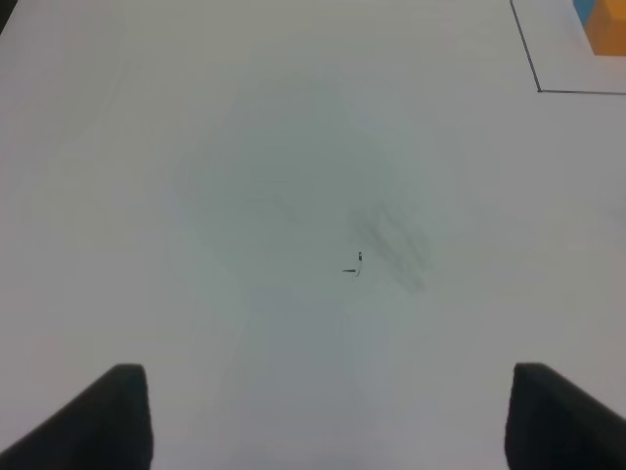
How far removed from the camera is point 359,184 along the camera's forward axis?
444 mm

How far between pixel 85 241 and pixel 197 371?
127 millimetres

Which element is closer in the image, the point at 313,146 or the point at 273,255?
the point at 273,255

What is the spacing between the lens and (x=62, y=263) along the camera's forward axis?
402 millimetres

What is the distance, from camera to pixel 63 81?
49.7cm

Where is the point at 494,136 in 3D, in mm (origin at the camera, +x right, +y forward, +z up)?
(144, 473, 75)

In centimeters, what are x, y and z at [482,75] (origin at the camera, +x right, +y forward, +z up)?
(14.6, 51.2, 13.3)

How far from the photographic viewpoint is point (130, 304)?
0.386m

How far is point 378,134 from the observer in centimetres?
47.2

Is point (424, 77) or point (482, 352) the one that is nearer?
point (482, 352)

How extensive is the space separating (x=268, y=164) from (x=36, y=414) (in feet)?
0.745

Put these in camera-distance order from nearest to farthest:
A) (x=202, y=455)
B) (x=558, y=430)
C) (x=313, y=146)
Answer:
(x=558, y=430), (x=202, y=455), (x=313, y=146)

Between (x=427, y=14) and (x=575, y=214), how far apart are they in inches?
9.49

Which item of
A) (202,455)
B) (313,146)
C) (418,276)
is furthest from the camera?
(313,146)

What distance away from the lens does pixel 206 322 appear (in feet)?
1.247

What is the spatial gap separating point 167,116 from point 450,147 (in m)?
0.226

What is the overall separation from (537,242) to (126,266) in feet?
0.929

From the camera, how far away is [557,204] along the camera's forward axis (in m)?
0.437

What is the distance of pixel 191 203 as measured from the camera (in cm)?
43.2

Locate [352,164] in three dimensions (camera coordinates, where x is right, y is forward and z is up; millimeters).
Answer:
(31, 454, 51)

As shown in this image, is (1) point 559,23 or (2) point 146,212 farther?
(1) point 559,23

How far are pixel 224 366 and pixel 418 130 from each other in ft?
0.789

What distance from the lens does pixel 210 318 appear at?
381 mm
